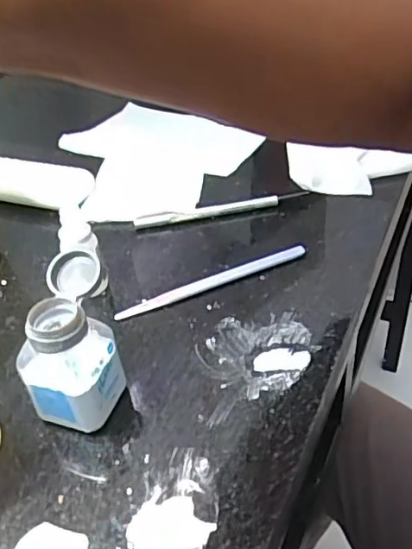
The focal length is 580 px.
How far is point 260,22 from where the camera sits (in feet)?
0.67

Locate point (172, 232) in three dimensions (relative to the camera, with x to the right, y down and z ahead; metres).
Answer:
(-0.026, -0.033, 0.454)

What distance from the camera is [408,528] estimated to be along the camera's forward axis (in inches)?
21.09

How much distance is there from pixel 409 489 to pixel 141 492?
35.0cm

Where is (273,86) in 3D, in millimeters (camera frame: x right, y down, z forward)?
(28, -77, 236)

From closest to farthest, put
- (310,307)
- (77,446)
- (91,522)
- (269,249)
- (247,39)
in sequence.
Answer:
(247,39)
(91,522)
(77,446)
(310,307)
(269,249)

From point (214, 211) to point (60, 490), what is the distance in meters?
0.25

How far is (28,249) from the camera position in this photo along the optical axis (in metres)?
0.46

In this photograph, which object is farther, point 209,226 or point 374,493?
point 374,493

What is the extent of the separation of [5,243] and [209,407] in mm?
245

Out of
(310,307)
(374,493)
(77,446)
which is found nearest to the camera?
(77,446)

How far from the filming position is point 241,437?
0.995ft

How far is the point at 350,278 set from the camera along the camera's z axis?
39.1 centimetres

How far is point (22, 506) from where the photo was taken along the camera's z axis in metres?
0.29

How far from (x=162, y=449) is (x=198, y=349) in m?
0.07

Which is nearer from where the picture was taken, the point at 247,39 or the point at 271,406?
the point at 247,39

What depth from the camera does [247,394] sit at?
324mm

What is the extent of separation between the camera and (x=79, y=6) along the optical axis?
0.511 ft

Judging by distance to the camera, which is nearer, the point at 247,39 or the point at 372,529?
the point at 247,39

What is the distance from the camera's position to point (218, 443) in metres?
0.30

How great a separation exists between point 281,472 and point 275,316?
11.0 cm

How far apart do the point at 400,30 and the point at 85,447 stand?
0.26m

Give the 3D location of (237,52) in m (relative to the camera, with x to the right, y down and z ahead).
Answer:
(0.011, -0.080, 0.208)
